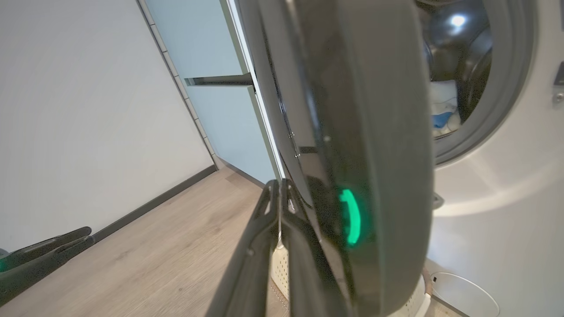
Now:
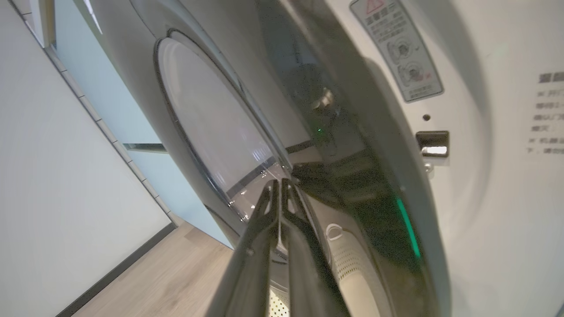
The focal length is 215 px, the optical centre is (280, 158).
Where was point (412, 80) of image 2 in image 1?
out of view
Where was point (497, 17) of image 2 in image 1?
out of view
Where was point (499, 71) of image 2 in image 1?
out of view
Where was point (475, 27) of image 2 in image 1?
out of view
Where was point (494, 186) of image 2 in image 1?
out of view
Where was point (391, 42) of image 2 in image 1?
out of view
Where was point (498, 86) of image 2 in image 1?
out of view
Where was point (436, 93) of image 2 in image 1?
out of view
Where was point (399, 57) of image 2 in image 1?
out of view
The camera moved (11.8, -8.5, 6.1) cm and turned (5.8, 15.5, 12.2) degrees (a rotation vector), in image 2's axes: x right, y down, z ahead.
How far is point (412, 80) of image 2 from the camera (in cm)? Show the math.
Match in image 1: out of view, so can't triangulate
Depth by eye ≈ 12.8 cm
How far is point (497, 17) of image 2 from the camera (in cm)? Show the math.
Match in image 1: out of view, so can't triangulate
Depth by eye ≈ 8.2 cm
